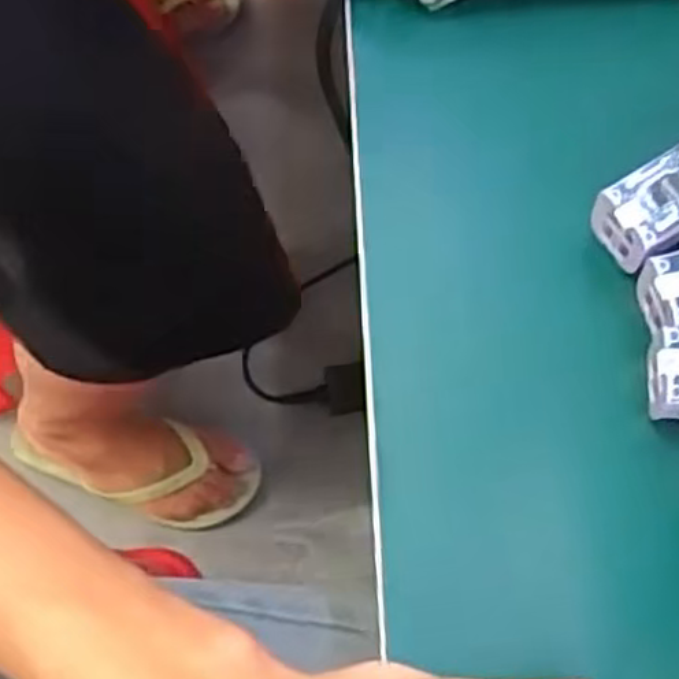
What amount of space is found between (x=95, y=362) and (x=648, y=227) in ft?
1.55

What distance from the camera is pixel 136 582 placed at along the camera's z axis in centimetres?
30.9

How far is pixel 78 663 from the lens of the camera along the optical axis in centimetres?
29.0

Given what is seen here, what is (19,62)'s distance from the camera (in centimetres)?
49.8

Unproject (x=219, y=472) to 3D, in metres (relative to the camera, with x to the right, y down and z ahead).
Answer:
(-0.134, 0.147, 1.052)

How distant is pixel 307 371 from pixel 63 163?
57.7cm

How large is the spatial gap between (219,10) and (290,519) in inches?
28.17

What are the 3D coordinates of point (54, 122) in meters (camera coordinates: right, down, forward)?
(-0.164, -0.125, 0.534)

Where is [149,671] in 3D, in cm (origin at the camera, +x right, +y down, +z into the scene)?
(-5.7, 10.0, 28.8)

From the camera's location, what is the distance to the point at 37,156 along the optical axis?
21.37 inches

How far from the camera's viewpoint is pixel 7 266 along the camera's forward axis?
0.60 m

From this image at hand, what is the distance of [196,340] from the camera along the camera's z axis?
67.4 centimetres

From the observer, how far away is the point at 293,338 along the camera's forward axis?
110.6cm

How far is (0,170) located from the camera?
1.765 feet

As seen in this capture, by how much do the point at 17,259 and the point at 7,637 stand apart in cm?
34.7

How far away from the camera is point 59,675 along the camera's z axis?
0.29m
